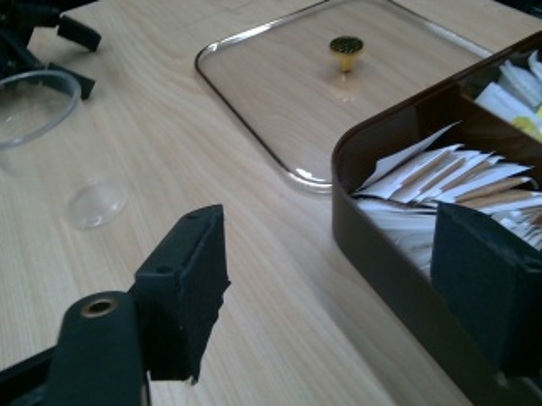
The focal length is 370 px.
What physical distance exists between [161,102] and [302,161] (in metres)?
0.164

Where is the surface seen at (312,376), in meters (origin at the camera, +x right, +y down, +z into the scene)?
(0.023, 0.094, 0.198)

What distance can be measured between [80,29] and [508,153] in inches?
17.56

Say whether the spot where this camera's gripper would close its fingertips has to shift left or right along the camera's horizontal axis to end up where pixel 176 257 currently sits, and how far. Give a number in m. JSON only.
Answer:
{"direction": "left", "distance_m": 0.036}

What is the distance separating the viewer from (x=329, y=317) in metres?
0.217

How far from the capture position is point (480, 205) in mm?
201

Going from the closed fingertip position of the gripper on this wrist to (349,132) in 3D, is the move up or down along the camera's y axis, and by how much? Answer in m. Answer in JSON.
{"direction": "up", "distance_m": 0.049}

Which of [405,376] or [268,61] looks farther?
[268,61]

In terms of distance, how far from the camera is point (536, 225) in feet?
0.582

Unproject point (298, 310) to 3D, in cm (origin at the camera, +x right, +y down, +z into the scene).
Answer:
(1.7, 6.5, 22.2)

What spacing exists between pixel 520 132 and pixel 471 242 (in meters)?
0.185

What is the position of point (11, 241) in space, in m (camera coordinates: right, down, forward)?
(-0.190, 0.028, 0.284)

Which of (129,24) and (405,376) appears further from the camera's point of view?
(129,24)

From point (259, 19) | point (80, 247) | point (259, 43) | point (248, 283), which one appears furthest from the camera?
point (259, 19)

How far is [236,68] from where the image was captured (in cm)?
38.9

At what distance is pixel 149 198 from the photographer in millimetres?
293

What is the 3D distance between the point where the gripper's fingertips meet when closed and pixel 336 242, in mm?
139

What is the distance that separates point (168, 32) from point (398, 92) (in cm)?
28.8

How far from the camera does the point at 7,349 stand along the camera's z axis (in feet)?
0.762

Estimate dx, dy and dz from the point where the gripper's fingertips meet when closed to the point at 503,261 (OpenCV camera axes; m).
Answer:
(0.029, 0.005, -0.042)

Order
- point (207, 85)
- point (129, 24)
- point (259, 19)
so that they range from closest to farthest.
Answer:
1. point (207, 85)
2. point (259, 19)
3. point (129, 24)

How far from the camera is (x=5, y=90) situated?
0.241 meters

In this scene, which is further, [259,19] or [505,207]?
[259,19]

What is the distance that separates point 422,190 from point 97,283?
21.9cm

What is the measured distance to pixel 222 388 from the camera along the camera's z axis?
0.202 m

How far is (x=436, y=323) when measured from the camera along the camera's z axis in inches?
6.61

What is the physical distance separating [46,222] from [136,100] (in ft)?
0.487
